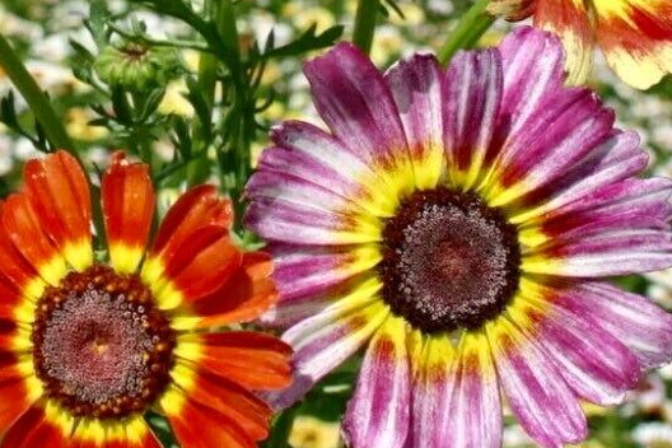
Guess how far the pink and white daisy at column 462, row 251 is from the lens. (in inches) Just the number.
11
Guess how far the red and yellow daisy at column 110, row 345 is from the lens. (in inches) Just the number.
11
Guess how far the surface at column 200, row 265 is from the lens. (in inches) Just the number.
11
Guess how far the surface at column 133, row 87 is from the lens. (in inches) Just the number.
12
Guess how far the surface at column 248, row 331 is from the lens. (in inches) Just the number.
11
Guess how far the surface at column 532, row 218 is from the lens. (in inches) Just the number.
11
